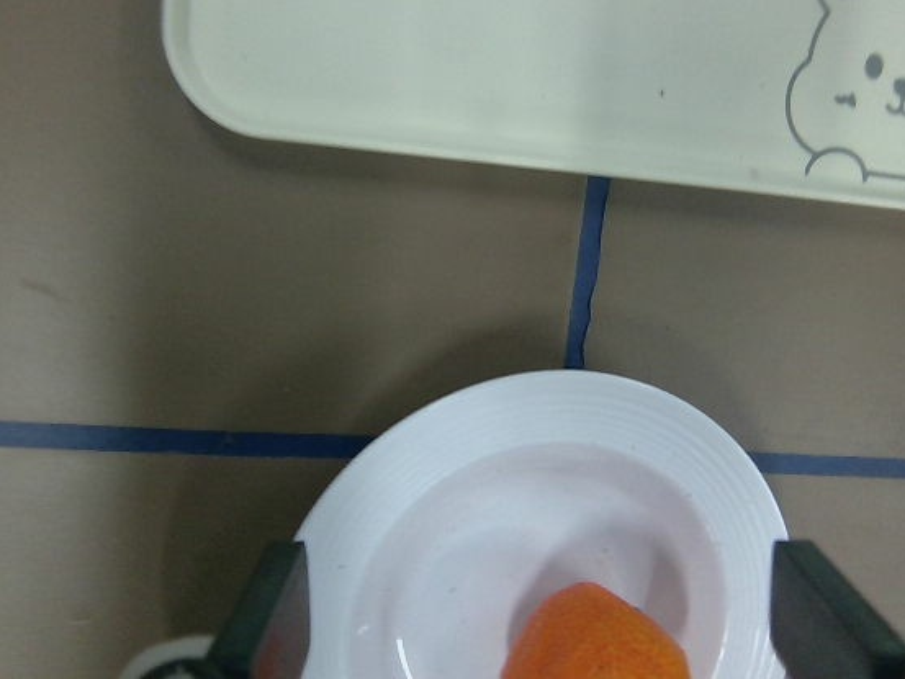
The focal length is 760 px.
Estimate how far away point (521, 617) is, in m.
0.342
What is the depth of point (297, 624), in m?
0.139
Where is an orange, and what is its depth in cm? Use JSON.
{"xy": [585, 634], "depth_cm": 31.4}
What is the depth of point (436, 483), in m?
0.303
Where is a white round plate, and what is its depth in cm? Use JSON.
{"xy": [526, 486], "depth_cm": 32.3}
